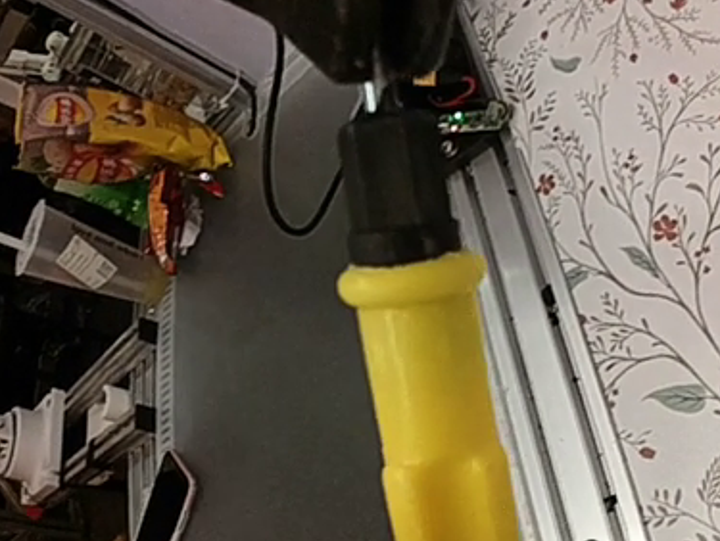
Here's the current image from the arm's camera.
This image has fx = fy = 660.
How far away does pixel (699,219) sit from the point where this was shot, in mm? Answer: 313
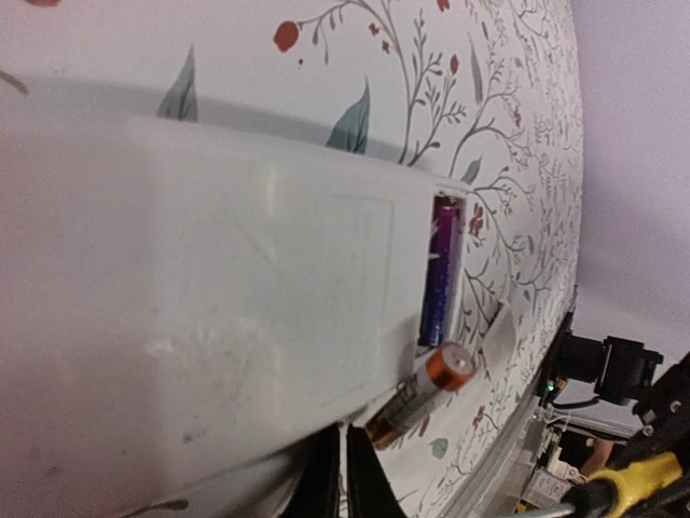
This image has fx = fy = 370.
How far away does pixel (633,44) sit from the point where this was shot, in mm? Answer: 429
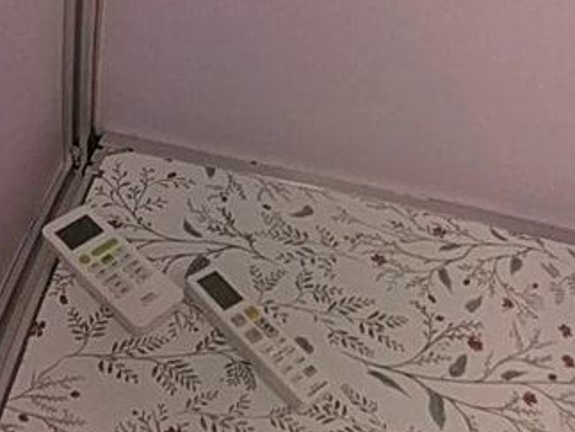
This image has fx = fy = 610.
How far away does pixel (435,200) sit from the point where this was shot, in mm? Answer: 685
